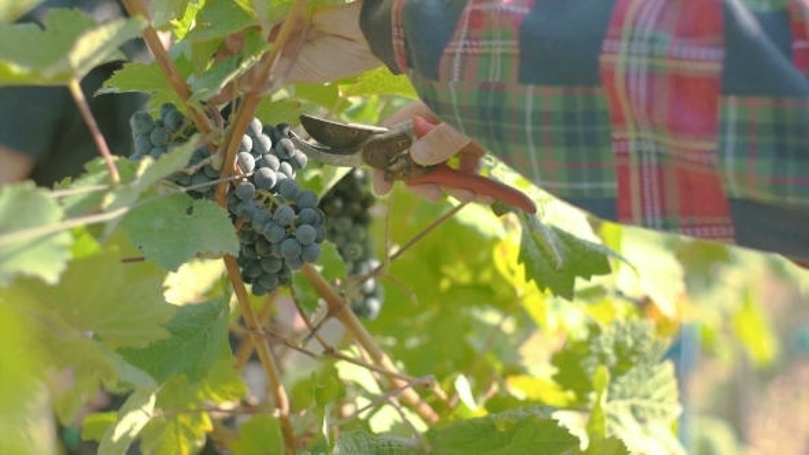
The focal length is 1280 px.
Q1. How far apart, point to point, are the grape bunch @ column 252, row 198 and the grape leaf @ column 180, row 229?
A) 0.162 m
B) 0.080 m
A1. B

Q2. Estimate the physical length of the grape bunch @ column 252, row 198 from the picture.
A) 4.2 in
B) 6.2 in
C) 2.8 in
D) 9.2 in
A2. B

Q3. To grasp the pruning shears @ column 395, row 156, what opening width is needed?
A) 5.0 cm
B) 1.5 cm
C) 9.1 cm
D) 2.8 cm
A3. A

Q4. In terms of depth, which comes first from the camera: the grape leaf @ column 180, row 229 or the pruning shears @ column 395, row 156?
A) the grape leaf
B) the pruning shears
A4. A

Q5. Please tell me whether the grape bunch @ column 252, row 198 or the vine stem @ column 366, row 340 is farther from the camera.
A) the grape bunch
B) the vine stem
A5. B

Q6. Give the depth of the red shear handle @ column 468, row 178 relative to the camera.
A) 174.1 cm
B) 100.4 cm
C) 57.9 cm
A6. B

